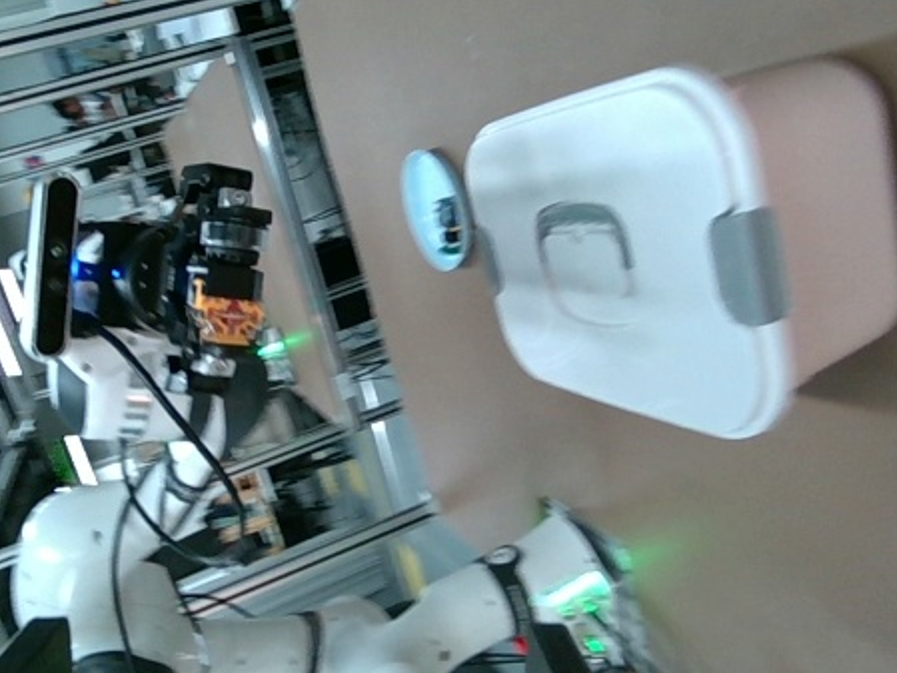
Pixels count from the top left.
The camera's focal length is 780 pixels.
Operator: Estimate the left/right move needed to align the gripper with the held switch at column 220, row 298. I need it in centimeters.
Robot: left: 6.9
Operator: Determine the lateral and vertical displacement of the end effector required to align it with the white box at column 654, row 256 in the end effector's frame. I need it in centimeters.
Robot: right: 21.0, up: 8.6
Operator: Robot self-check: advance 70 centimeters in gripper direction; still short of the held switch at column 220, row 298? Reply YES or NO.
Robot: NO
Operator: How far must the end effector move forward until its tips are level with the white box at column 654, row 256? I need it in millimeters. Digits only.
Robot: 355
